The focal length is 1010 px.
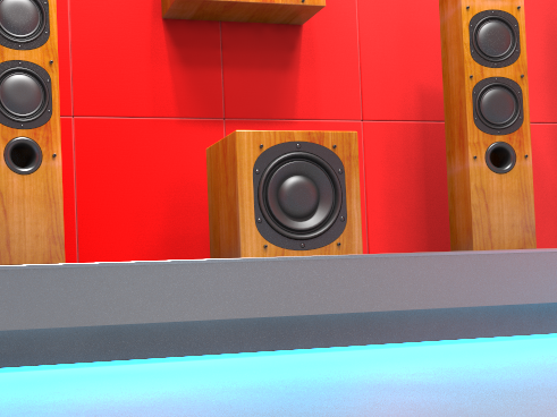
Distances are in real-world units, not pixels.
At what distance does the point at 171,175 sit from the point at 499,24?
1.15 m

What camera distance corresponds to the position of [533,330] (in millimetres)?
3014

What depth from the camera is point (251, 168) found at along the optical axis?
277cm

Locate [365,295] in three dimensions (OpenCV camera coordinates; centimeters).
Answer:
(23, 23, 264)

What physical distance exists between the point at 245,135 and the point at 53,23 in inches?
23.2

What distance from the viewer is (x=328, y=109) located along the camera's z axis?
11.5ft

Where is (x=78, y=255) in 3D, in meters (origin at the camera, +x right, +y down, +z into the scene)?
(-0.64, 0.15, 3.21)

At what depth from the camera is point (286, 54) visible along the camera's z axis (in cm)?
348

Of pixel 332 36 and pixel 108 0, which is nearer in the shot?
pixel 108 0

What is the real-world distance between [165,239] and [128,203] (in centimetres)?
17

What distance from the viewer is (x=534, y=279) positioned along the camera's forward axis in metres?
2.80

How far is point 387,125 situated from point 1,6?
1.46 meters

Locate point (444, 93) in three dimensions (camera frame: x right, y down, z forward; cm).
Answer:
(55, -38, 333)

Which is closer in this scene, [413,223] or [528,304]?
[528,304]

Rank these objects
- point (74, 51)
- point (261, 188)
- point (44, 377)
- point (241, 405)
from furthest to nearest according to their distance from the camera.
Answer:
point (74, 51) > point (261, 188) > point (44, 377) > point (241, 405)

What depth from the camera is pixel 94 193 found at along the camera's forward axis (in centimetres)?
324

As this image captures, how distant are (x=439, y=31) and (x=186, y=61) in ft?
3.12

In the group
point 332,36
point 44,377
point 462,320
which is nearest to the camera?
point 44,377

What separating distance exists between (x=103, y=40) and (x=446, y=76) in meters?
1.12

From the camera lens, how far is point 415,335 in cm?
289

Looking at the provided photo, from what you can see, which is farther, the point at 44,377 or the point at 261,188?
the point at 261,188

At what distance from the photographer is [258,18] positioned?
3.41 meters

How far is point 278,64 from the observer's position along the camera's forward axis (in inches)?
137
